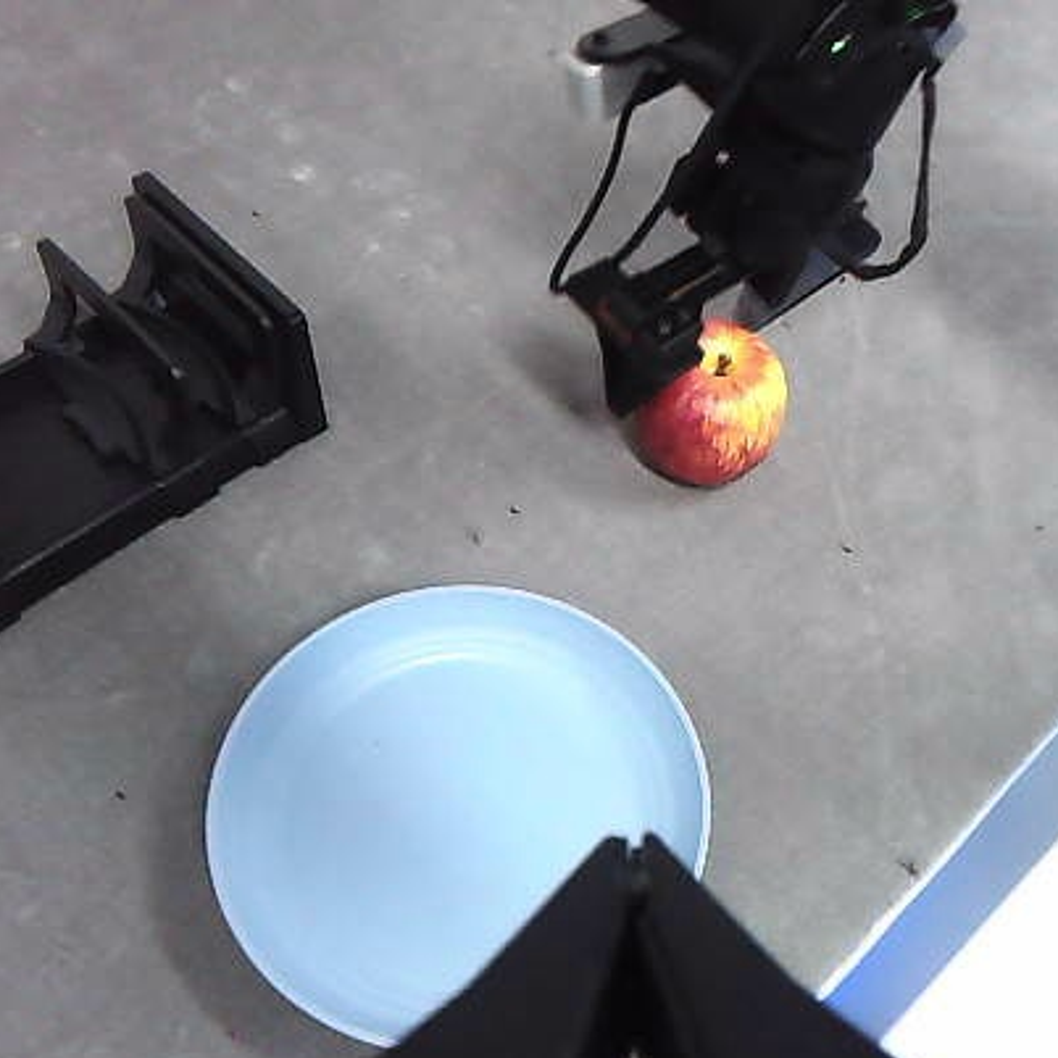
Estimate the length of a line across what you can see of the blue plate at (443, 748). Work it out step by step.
True size ~ 19.6 cm
Opposite edges: (225, 907), (653, 669)
Size in pixels = sqrt((653 - 225)**2 + (907 - 669)**2) = 490 px
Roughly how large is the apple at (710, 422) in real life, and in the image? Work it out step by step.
True size ~ 7.7 cm
Opposite edges: (669, 477), (768, 346)
Size in pixels = sqrt((768 - 669)**2 + (477 - 346)**2) = 164 px
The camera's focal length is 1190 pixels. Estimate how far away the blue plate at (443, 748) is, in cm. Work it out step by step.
Distance = focal length * true size / size in pixels = 1190 * 19.6 / 490 = 47.6 cm
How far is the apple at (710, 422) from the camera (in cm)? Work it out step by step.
Distance = focal length * true size / size in pixels = 1190 * 7.7 / 164 = 55.9 cm
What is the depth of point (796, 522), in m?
0.594
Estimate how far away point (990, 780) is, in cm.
53.2
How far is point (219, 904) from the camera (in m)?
0.473
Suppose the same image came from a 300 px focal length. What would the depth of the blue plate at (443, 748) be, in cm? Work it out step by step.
Distance = focal length * true size / size in pixels = 300 * 19.6 / 490 = 12.0 cm
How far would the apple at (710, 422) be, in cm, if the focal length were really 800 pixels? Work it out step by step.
Distance = focal length * true size / size in pixels = 800 * 7.7 / 164 = 37.6 cm
